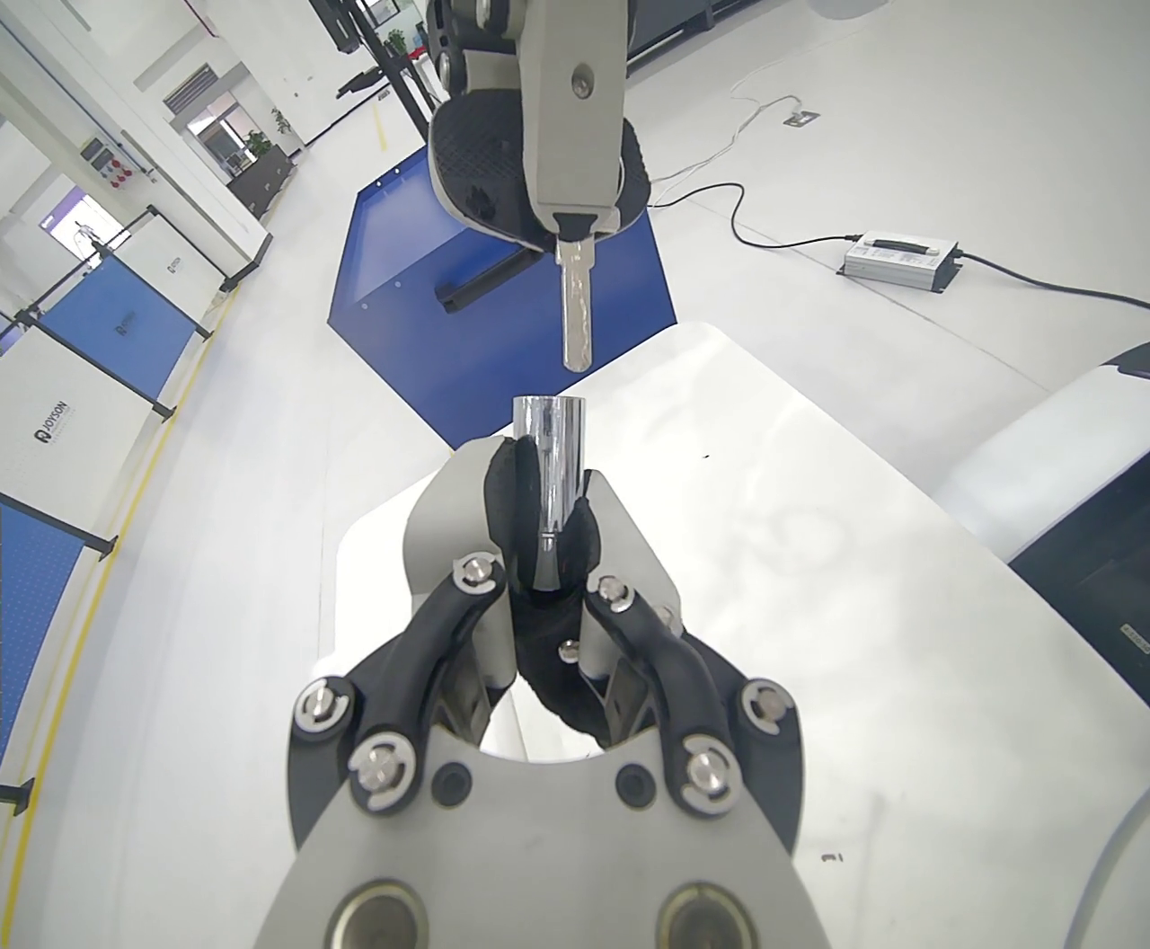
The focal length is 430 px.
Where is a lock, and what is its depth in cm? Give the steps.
Position in the image: (548, 467)
Edge pixels: (548, 396), (548, 590)
Apparent size = 590 - 396 = 194 px
Actual size ≈ 4.9 cm
Depth = focal length * actual size / apparent size = 430 * 4.9 / 194 = 10.9 cm
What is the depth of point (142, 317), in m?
3.713
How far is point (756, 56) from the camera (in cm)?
246.3
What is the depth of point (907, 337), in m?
1.088
